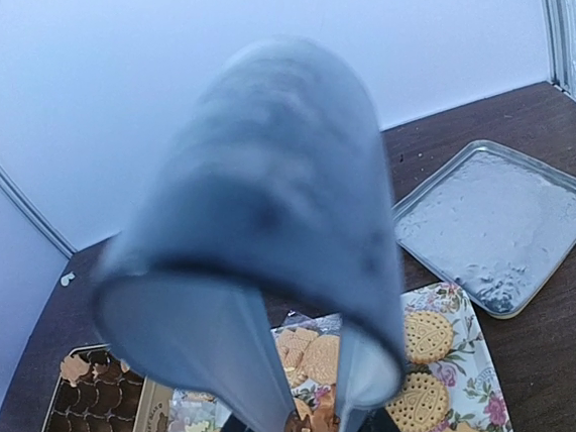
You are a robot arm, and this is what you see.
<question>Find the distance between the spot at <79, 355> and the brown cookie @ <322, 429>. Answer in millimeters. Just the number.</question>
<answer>417</answer>
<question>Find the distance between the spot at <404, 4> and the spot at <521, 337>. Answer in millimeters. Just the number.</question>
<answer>454</answer>
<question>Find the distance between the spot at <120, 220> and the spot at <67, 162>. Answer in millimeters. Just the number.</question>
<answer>183</answer>
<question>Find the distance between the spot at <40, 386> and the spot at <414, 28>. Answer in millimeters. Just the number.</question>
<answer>850</answer>
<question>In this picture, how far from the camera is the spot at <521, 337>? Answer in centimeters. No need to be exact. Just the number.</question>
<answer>21</answer>
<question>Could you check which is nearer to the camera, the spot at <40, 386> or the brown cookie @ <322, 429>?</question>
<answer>brown cookie @ <322, 429></answer>
